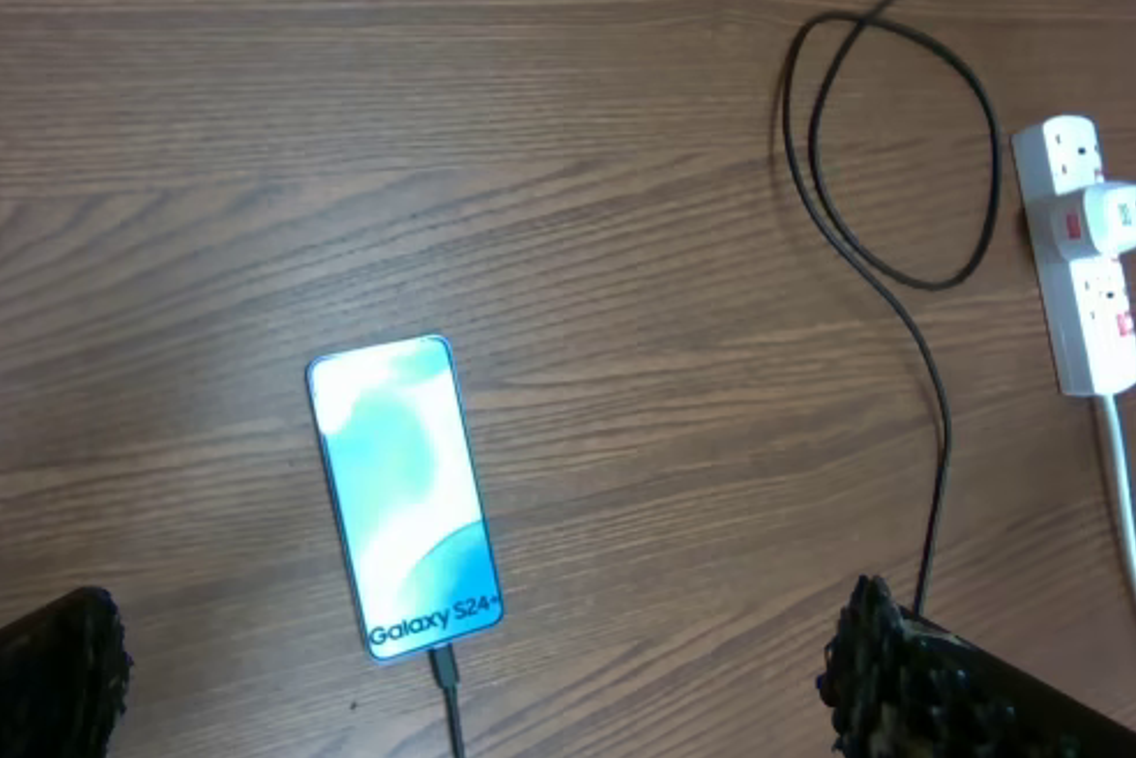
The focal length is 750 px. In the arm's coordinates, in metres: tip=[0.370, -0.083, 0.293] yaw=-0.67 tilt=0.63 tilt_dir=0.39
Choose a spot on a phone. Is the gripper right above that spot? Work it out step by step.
Phone: pixel (384, 387)
Where the gripper would land: (289, 480)
Offset right in the image ≈ 0.046 m
Offset up in the image ≈ 0.048 m
Image right, in the arm's axes = (cos(yaw), sin(yaw)) = (cos(-0.67), sin(-0.67)) = (0.784, -0.621)
Image up, in the arm's axes = (-sin(yaw), cos(yaw)) = (0.621, 0.784)
Move = offset right × image right + offset up × image up = 0.046 × (0.784, -0.621) + 0.048 × (0.621, 0.784) = (0.066, 0.009) m
New position = tip + move = (0.370, -0.083) + (0.066, 0.009) = (0.436, -0.074) m
Distance to move = √(0.066² + 0.009²) = 0.067 m
Lined up (within 0.02 m)? 0.067 ≥ 0.02, so no
